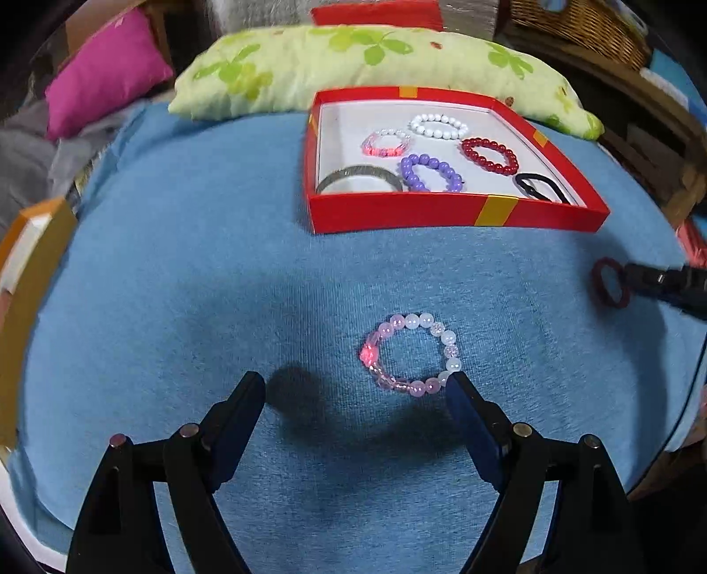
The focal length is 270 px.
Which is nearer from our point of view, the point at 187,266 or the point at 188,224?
the point at 187,266

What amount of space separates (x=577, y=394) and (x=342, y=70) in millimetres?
433

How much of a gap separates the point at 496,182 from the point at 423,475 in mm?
232

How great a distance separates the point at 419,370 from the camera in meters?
0.130

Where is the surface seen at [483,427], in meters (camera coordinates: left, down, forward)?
(-0.042, 0.040, 0.074)

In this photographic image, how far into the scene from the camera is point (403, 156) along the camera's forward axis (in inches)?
8.65

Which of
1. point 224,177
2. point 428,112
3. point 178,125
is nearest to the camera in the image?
point 224,177

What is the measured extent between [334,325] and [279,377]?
39 millimetres

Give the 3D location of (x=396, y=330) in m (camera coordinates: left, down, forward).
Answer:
(-0.023, 0.014, 0.140)

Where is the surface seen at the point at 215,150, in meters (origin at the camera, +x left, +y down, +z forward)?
(0.172, -0.190, 0.267)

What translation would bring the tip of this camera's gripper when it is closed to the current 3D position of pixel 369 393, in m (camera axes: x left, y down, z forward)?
(-0.008, 0.009, -0.005)

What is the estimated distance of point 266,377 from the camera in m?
0.131

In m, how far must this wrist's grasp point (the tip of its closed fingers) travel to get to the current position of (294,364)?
0.030

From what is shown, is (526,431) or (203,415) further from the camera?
(203,415)

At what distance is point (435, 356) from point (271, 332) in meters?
0.088

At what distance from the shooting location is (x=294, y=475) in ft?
0.352

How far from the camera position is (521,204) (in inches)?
6.04

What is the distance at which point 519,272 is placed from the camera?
0.156 meters

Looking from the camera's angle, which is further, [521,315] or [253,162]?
[253,162]

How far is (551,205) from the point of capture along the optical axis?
0.153m

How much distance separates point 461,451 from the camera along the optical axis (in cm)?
11.0

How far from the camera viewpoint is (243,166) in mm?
235

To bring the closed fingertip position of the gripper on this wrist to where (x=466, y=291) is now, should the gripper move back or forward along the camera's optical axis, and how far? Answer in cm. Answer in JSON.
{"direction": "forward", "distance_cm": 1.9}

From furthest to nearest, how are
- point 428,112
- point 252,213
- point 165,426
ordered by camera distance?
point 428,112 → point 252,213 → point 165,426

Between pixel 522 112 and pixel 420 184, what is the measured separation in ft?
1.149

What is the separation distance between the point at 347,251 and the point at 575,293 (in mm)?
165

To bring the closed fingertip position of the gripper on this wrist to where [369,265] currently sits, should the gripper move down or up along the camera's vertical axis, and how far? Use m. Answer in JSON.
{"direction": "up", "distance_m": 0.057}
